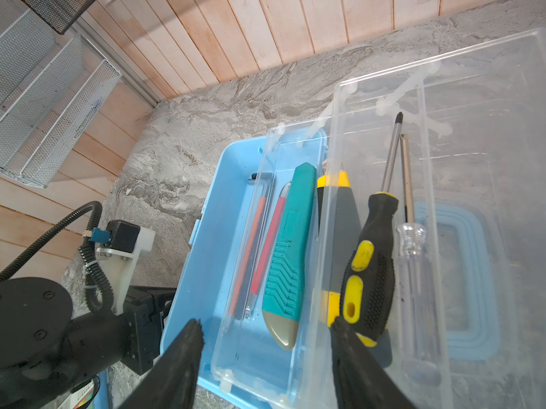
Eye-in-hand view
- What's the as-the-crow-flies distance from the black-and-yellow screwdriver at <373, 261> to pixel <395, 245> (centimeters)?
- roughly 2 centimeters
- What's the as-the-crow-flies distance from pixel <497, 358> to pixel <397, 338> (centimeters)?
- roughly 13 centimeters
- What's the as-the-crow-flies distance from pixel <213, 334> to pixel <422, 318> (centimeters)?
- roughly 25 centimeters
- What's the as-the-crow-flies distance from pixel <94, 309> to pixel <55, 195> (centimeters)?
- roughly 53 centimeters
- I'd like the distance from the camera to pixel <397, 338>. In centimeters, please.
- roughly 13 centimeters
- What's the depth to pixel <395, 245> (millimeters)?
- roughly 142 millimeters
